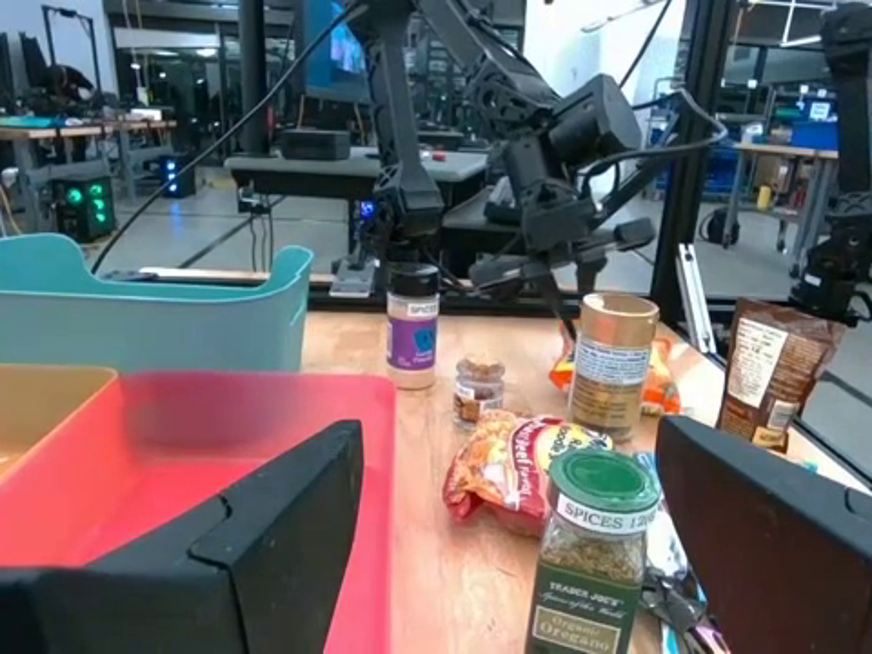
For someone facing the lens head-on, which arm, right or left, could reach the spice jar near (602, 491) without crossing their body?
Left.

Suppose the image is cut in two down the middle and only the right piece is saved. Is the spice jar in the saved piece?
Yes.

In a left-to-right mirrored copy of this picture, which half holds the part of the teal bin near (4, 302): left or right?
Right.

